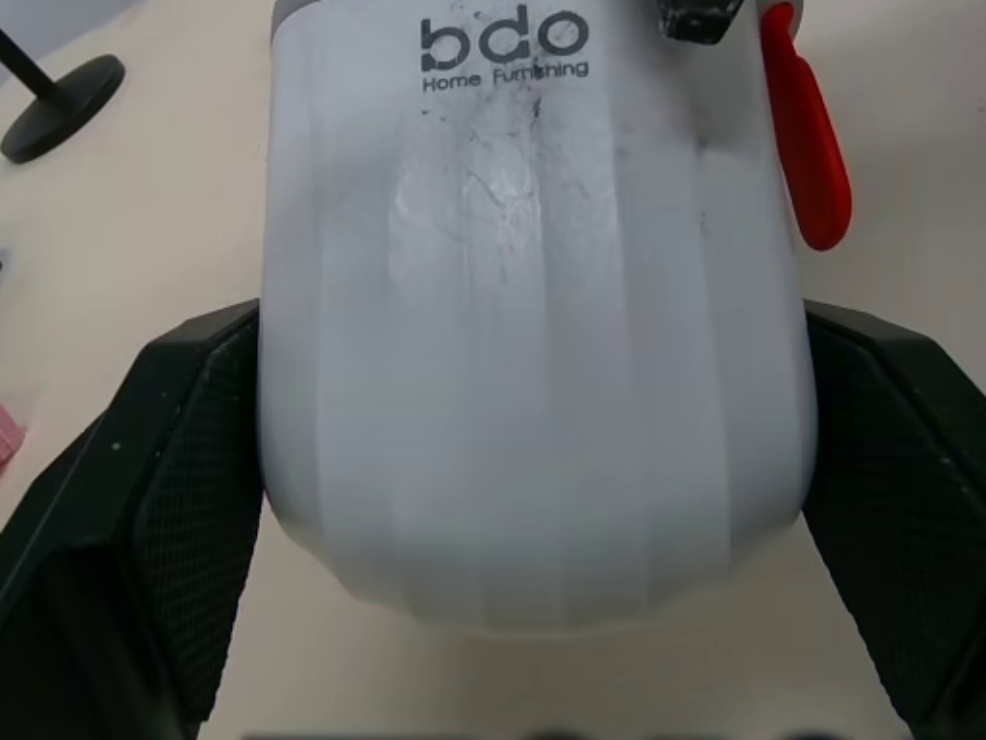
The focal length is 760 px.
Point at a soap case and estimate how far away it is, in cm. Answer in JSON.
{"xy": [531, 300], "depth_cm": 7.4}
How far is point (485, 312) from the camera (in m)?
0.075
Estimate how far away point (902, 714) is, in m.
0.069
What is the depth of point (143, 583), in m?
0.061
